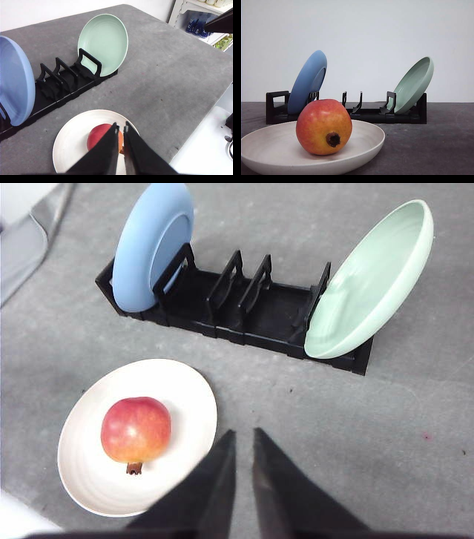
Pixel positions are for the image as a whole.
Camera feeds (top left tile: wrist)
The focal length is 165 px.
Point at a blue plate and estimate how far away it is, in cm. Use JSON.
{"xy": [15, 93], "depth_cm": 40.9}
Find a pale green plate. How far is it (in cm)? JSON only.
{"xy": [105, 41], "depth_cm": 56.7}
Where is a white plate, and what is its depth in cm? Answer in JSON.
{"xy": [73, 140], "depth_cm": 40.0}
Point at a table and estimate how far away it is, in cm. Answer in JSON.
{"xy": [171, 80], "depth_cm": 62.0}
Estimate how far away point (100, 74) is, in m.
0.54
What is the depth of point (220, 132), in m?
0.48
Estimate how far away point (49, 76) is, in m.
0.52
